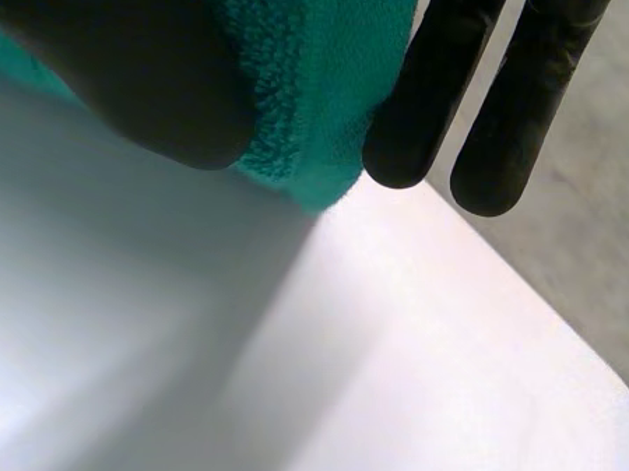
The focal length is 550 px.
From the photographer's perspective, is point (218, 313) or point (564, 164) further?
point (564, 164)

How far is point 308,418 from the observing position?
1.146 ft

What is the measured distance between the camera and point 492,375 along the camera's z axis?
1.533 feet

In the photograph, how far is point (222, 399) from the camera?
32.4cm

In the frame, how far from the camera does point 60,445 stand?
26.3cm

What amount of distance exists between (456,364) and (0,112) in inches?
14.81

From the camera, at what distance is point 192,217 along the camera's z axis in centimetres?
38.1

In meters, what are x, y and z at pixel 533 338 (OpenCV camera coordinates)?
(0.216, 0.102, 0.549)

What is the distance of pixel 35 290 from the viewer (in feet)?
0.97

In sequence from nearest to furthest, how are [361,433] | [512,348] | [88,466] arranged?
[88,466]
[361,433]
[512,348]

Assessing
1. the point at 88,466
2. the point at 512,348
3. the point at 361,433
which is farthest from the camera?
the point at 512,348

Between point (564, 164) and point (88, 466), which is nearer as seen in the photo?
point (88, 466)

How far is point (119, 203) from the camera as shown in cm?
35.2

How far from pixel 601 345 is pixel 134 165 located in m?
0.52

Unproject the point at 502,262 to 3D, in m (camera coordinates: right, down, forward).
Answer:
(0.212, 0.030, 0.622)

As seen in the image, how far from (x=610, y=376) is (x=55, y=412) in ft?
1.81

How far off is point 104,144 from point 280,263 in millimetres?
149

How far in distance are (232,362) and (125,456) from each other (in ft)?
0.28

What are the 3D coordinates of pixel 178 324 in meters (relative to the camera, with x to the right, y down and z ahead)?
(-0.082, 0.054, 0.335)

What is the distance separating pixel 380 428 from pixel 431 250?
0.714 feet

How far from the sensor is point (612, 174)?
1.789 feet

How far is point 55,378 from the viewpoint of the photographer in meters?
0.28
